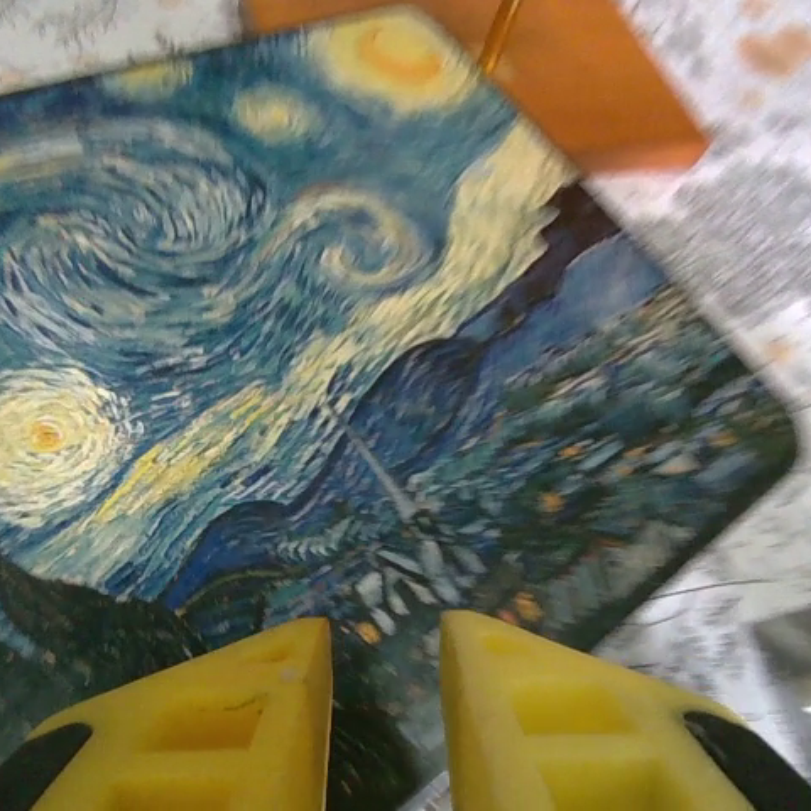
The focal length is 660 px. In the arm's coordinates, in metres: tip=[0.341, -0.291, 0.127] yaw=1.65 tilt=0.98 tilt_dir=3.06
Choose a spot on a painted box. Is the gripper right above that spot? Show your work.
Painted box: at (250, 338)
Spot straight below the gripper: (354, 670)
Error right in the image ≈ -0.023 m
Error up in the image ≈ 0.064 m
Image right, in the arm's axes = (cos(yaw), sin(yaw)) = (cos(1.65), sin(1.65)) = (-0.079, 0.997)
Image up, in the arm's axes = (-sin(yaw), cos(yaw)) = (-0.997, -0.079)
Move = error right × image right + error up × image up = -0.023 × (-0.079, 0.997) + 0.064 × (-0.997, -0.079) = (-0.062, -0.028) m
Target = tip + move = (0.341, -0.291) + (-0.062, -0.028) = (0.279, -0.319) m
Length of the move = √((-0.062)² + (-0.028)²) = 0.068 m
Lined up (within 0.02 m)? 0.068 ≥ 0.02, so no
